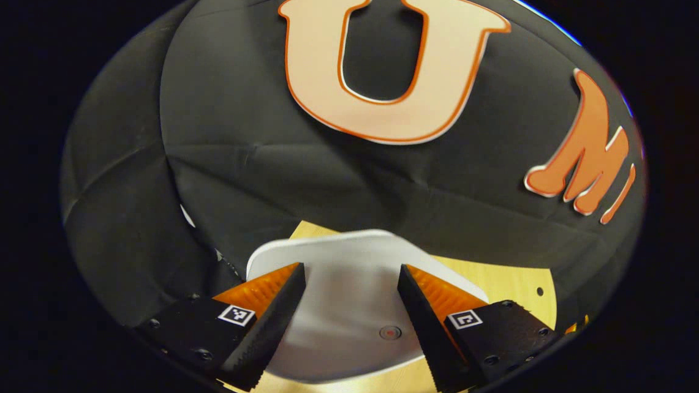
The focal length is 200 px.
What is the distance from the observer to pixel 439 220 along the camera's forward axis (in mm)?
406

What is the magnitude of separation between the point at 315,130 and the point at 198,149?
296 millimetres

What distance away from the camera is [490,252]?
475mm

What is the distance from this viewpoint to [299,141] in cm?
33.5

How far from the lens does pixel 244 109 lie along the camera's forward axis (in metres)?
0.297

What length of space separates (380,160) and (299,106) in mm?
170

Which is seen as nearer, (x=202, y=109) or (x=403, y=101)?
(x=403, y=101)

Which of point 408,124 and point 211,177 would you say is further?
point 211,177

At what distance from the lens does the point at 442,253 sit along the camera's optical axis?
20.81 inches

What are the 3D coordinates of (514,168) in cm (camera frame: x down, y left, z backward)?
(-5.5, -29.5, -25.5)

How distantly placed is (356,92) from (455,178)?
23.4 cm

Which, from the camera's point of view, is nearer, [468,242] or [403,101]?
[403,101]

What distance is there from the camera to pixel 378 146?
0.309 meters

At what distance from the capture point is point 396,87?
0.231 m

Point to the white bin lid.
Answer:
(345, 299)

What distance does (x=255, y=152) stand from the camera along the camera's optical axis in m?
0.367

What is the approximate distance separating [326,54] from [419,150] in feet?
0.730

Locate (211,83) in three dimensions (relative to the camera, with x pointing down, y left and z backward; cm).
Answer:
(-25.0, 27.5, -25.0)
